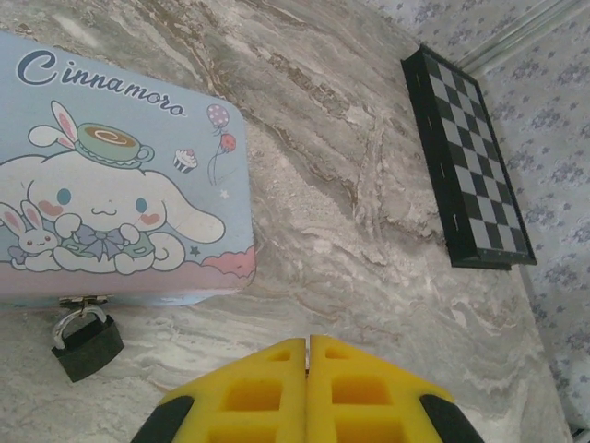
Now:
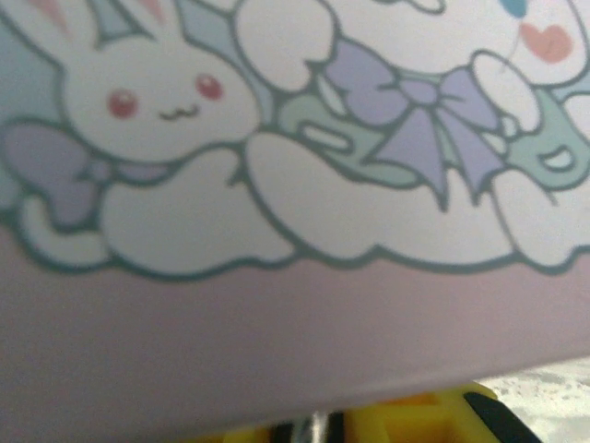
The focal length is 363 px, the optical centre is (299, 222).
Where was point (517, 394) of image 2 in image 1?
[200, 344]
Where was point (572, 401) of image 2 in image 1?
[231, 350]
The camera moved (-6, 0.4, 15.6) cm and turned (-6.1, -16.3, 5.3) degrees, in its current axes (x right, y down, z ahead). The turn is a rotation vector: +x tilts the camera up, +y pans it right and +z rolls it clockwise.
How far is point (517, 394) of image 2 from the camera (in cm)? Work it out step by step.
Same point in image 1: (200, 344)
Lens distortion: small
With the camera's turn undone = (200, 344) rotated by (6.1, 16.3, -5.3) degrees = (316, 303)
Disparity in x = 316 - 517 = -201 px
Pixels from centre = 316 - 299 = 17 px
Depth = (focal length × move right - pixels from centre × move ahead) / disparity = (363 × (-6) - 17 × 15.6) / (-201) = (-2178 - 265.2) / (-201) = -2443.2 / (-201) = 12.2 cm
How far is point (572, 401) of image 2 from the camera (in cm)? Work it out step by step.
Same point in image 1: (231, 350)
Lens distortion: small
With the camera's turn undone = (231, 350) rotated by (6.1, 16.3, -5.3) degrees = (345, 308)
Disparity in x = 345 - 572 = -227 px
Pixels from centre = 345 - 299 = 46 px
Depth = (focal length × move right - pixels from centre × move ahead) / disparity = (363 × (-6) - 46 × 15.6) / (-227) = (-2178 - 717.6) / (-227) = -2895.6 / (-227) = 12.8 cm
